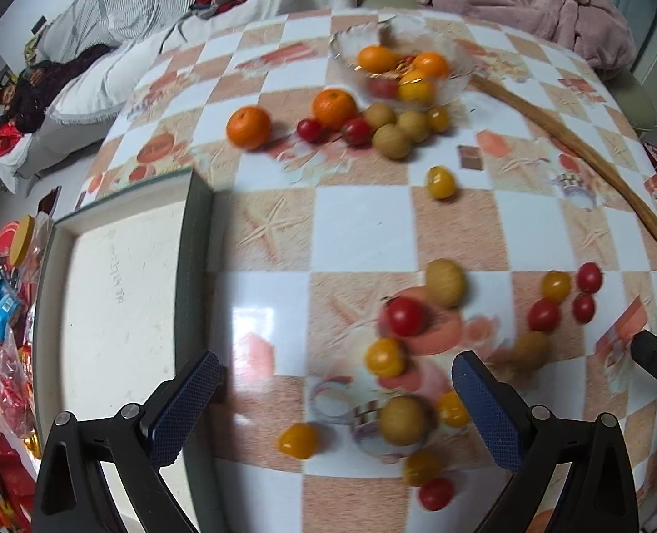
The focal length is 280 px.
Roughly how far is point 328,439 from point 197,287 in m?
0.118

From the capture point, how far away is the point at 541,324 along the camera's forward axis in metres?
0.131

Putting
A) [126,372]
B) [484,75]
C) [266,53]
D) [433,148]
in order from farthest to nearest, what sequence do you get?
[266,53] → [484,75] → [433,148] → [126,372]

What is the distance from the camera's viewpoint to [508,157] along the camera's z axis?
0.181m

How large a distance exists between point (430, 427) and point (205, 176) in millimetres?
239

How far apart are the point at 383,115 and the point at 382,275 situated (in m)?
0.119

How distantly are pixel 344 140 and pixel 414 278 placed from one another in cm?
11.4

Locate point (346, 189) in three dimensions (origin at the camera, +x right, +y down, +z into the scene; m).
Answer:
(0.012, -0.052, 0.185)

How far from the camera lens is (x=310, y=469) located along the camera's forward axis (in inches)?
5.04

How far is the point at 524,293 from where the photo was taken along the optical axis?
146 millimetres

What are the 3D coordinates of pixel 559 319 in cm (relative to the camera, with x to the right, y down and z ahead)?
(14.3, 3.3, 12.8)

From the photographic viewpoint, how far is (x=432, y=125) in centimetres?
18.7

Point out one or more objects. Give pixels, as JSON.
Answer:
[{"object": "long curved wooden tray", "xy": [604, 174]}, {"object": "glass bowl", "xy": [459, 58]}]

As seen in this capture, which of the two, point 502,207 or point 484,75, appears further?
point 484,75

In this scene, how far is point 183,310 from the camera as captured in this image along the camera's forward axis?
0.456 ft

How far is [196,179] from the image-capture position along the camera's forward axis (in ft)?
0.555

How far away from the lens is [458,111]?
20.3 cm

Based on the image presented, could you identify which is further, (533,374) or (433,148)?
(433,148)
